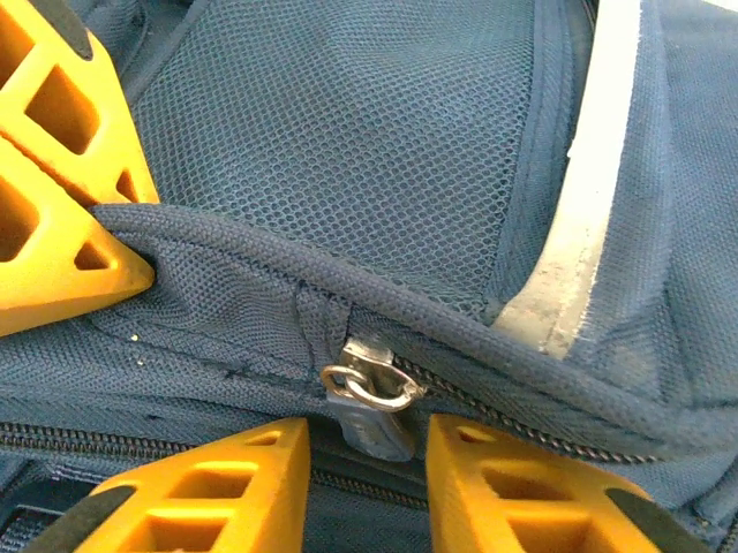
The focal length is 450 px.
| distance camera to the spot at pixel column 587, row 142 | 10 cm |
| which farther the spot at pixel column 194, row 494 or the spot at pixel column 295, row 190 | the spot at pixel column 295, row 190 |
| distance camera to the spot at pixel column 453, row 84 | 11 cm |
